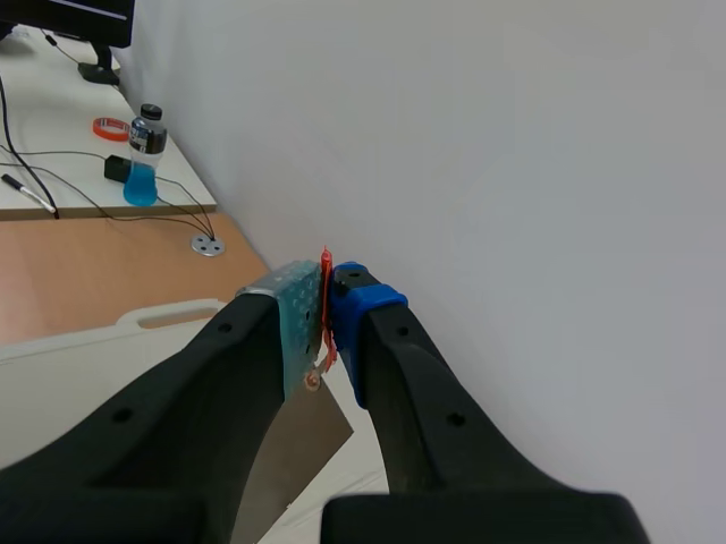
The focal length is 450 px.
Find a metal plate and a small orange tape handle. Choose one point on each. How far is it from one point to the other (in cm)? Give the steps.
Metal plate: pixel (205, 246), depth ≈ 99.2 cm
Small orange tape handle: pixel (102, 124), depth ≈ 117.3 cm
Gap in the image plane ≈ 48.4 cm
Depth gap = 117.3 - 99.2 = 18.1 cm
Straight-line distance = √(gap in the image plane² + depth gap²) = √(48.4² + 18.1²) = 51.7 cm
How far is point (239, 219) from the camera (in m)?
1.081
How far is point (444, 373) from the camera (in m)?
0.076
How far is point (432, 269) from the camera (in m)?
0.693
